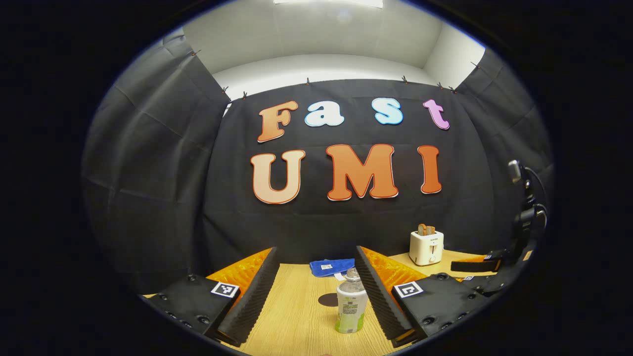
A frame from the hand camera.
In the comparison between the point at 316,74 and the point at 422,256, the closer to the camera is the point at 422,256.
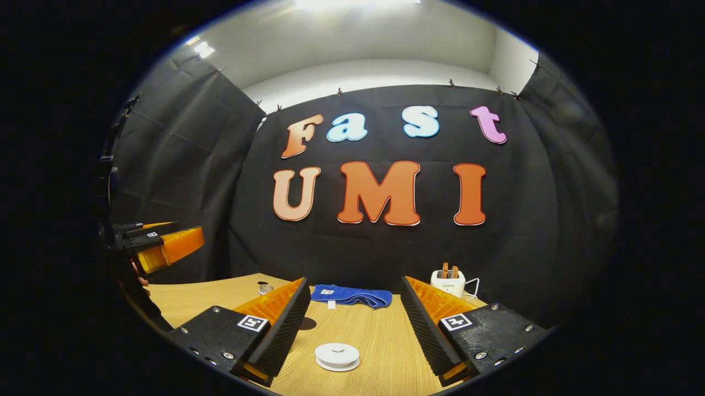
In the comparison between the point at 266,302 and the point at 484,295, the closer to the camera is the point at 266,302.
